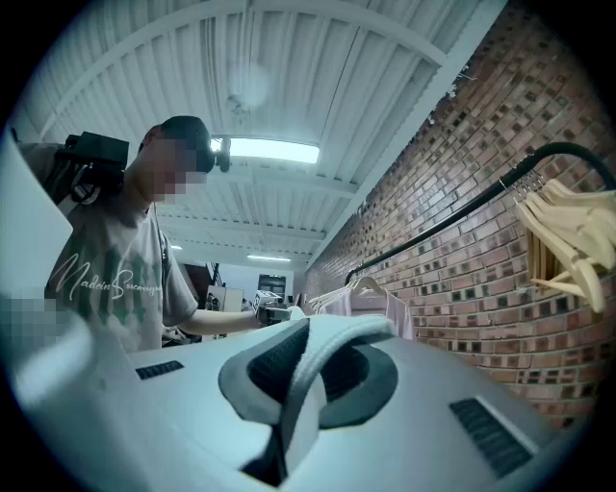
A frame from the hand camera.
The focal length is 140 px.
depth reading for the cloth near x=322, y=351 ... 0.08 meters
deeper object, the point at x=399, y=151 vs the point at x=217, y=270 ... The point at x=217, y=270
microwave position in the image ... Can't see any microwave
